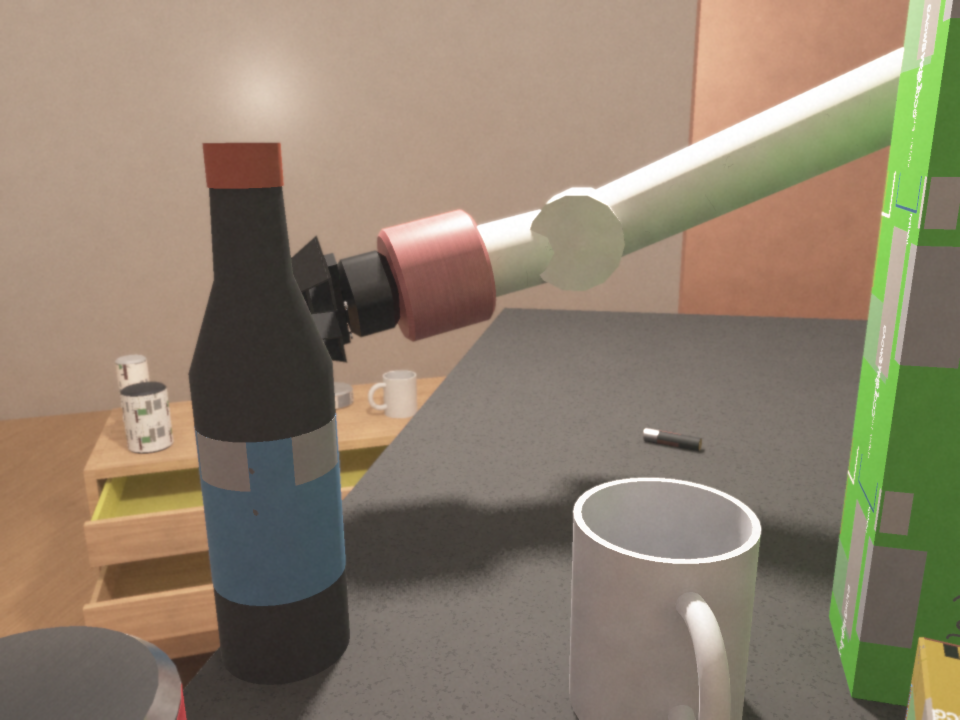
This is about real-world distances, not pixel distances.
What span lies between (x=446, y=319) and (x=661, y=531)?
0.598 ft

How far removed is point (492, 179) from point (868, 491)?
115.94 inches

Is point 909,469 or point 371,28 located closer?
point 909,469

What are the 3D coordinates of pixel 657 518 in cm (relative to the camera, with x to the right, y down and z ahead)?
(7.9, 7.1, 34.5)

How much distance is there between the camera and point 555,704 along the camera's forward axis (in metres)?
0.328

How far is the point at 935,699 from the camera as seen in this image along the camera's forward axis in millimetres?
143

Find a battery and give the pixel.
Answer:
[672,439]

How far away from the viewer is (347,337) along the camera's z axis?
496 mm

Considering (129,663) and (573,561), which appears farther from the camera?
(573,561)

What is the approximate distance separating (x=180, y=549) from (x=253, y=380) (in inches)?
38.63

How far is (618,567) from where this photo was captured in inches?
11.15

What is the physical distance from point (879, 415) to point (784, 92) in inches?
62.93

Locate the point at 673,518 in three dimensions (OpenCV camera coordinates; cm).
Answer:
(8.6, 7.0, 34.3)

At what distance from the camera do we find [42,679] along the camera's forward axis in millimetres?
163

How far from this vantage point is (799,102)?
1.387 feet

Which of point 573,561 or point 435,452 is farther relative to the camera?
point 435,452

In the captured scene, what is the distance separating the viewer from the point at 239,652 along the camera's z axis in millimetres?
340

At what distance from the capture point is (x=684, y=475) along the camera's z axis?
550 millimetres
